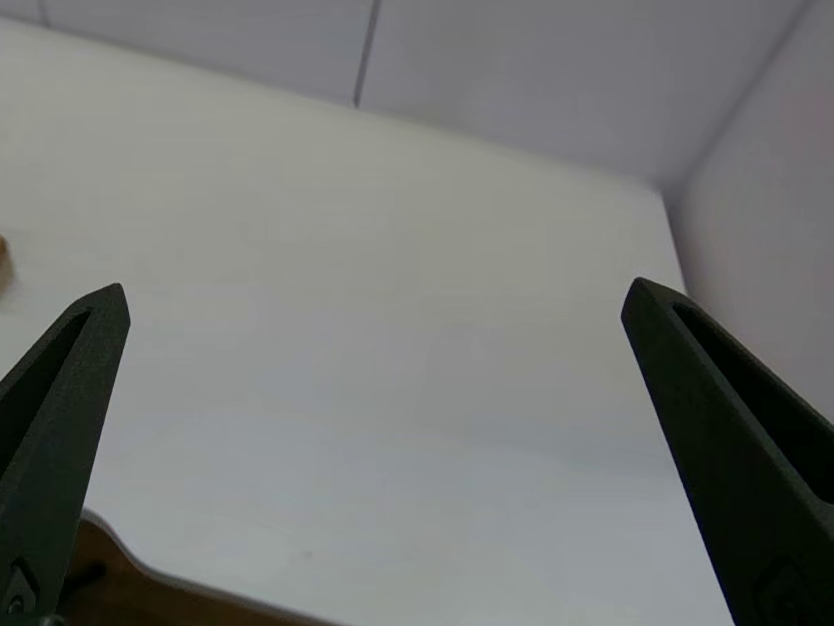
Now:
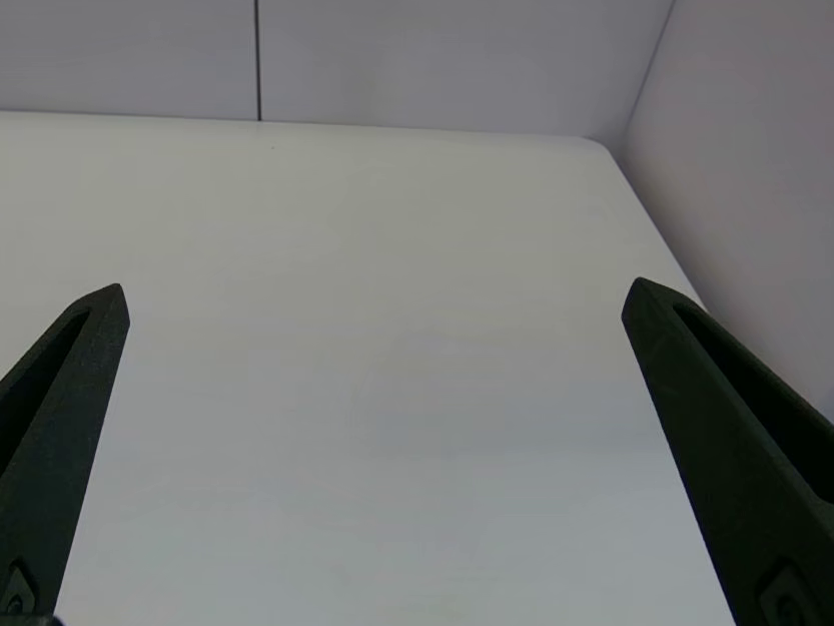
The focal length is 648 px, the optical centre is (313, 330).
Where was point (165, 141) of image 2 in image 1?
[268, 108]
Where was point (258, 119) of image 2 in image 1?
[354, 104]
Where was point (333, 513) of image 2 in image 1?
[349, 462]
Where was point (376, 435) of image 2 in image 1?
[395, 409]
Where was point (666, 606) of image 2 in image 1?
[583, 588]
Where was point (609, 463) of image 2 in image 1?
[574, 473]
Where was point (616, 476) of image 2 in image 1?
[576, 484]
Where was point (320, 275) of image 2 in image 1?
[378, 264]
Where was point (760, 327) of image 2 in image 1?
hidden
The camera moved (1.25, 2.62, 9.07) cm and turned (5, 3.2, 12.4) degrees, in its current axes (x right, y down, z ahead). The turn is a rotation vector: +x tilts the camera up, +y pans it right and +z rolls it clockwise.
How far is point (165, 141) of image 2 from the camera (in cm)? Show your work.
Match in image 1: (268, 108)
Lens distortion: small
Without the rotation = (268, 108) rotated by (-5, -3.2, -12.4) degrees = (193, 186)
Shift in y = 186 - 141 = 45 px
Pixels from centre = 186 - 330 = -144 px
Depth = (focal length * move down - pixels from centre * move ahead) / shift = (648 * 2.62 - (-144) * 9.07) / 45 = (1697.76 - (-1306.08)) / 45 = 3003.84 / 45 = 66.8 cm
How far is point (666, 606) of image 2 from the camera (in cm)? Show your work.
Match in image 1: (583, 588)
Lens distortion: small
Without the rotation = (583, 588) rotated by (-5, -3.2, -12.4) degrees = (606, 586)
Shift in x = 606 - 666 = -60 px
Pixels from centre = 606 - 313 = 293 px
Depth = (focal length * move right - pixels from centre * move ahead) / shift = (648 * 1.25 - 293 * 9.07) / (-60) = (810 - 2657.51) / (-60) = -1847.51 / (-60) = 30.8 cm
